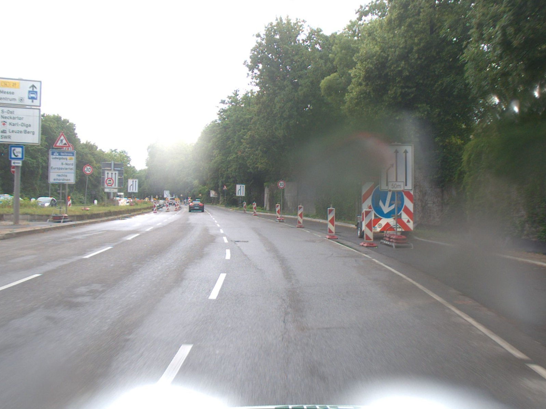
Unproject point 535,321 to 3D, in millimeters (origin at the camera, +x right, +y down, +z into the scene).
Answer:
(3339, 1418, 6928)

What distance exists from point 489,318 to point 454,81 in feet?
77.2

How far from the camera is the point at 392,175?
64.4 ft

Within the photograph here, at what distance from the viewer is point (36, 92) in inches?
939

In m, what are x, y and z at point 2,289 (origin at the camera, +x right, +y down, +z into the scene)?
(-4.32, 1.29, 8.96)

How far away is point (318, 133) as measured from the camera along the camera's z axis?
2174 inches

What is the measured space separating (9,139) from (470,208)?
19.6 meters

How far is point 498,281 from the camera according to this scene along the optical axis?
10373 mm

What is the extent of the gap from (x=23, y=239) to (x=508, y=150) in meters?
17.3

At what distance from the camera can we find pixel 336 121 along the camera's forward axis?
55.3 meters

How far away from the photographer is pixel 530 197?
66.1ft

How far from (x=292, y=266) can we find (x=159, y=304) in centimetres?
538

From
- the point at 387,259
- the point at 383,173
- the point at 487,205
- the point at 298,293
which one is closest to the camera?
the point at 298,293

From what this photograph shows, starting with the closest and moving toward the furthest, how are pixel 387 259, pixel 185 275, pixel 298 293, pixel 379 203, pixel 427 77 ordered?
1. pixel 298 293
2. pixel 185 275
3. pixel 387 259
4. pixel 379 203
5. pixel 427 77

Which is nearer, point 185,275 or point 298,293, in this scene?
point 298,293

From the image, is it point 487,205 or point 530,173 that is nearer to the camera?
point 530,173

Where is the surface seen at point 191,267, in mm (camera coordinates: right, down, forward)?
(-1839, 1354, 12549)

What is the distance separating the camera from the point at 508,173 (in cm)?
2079

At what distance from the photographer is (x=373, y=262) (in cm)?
1377

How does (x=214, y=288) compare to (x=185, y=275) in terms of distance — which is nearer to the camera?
(x=214, y=288)

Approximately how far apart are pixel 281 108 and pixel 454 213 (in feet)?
98.9

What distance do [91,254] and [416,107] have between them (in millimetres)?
19433

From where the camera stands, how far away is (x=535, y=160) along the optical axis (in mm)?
20017
